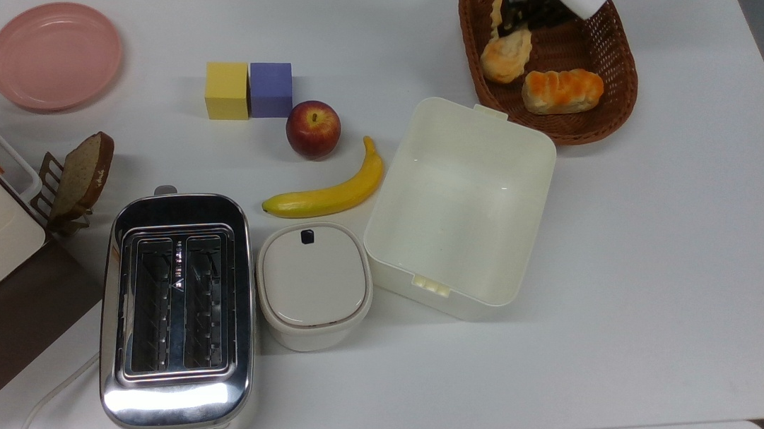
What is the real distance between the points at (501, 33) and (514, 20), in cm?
3.9
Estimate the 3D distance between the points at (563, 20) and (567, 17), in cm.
0.7
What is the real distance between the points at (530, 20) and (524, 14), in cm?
1.4
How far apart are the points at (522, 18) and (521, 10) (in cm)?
1.2
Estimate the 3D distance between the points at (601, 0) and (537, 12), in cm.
12.9
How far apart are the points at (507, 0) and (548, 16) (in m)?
0.073
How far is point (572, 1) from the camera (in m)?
0.753
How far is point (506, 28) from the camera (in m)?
0.934
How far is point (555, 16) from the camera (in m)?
0.892
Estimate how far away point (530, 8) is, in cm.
87.6
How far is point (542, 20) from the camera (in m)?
0.912
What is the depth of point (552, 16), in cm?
89.1
